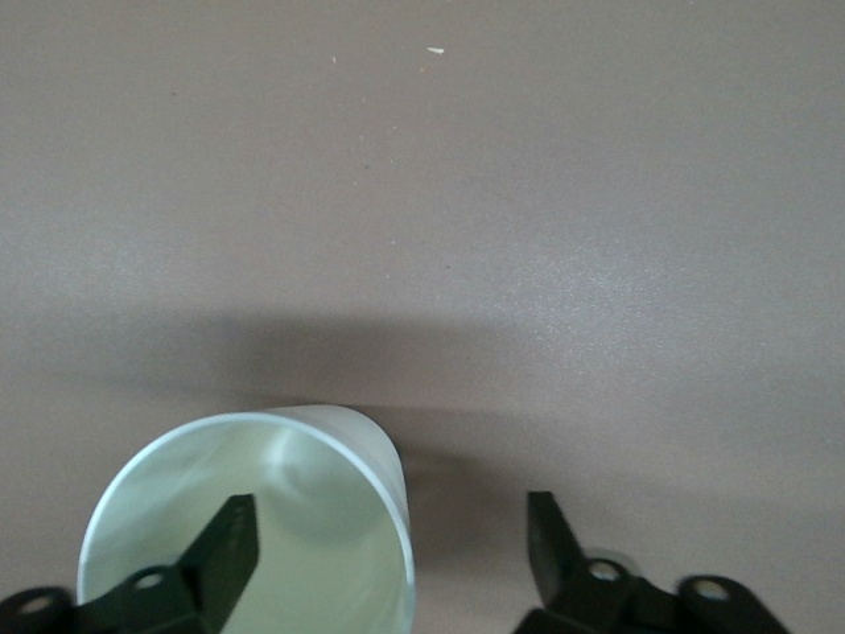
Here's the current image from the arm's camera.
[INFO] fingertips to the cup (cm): 4
